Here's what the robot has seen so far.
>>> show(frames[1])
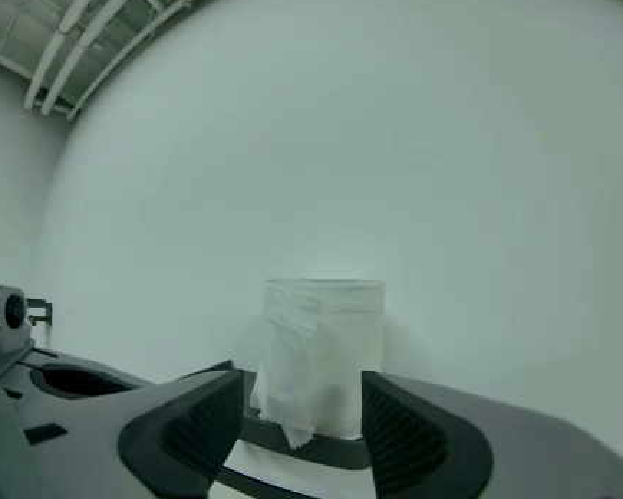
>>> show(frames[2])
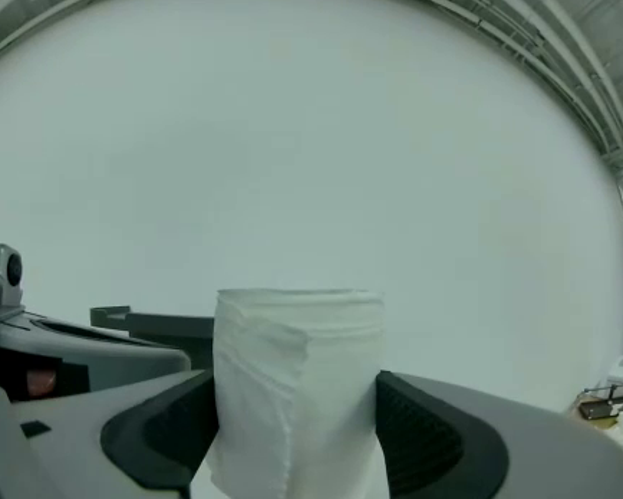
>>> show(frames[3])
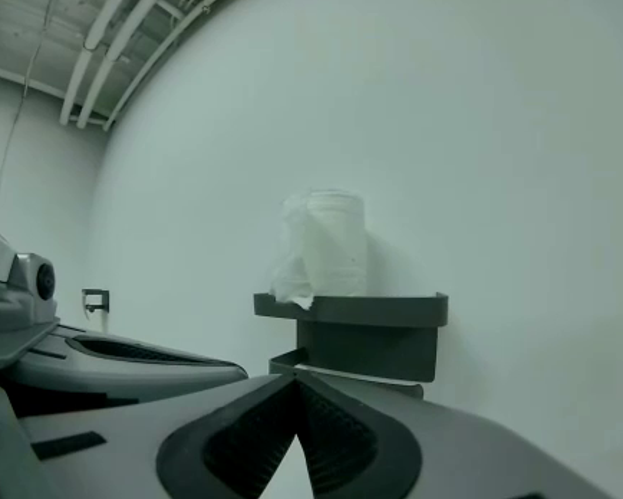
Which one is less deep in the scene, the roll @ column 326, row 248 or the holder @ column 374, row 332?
roll
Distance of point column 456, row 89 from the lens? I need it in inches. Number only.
8.9
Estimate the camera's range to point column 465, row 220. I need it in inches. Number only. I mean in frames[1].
7.3
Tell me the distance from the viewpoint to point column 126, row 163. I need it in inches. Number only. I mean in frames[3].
32.4
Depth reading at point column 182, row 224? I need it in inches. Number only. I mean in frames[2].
11.6
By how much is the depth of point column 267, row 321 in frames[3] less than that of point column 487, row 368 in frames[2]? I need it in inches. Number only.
1.8
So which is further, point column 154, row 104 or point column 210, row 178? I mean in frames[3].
point column 154, row 104
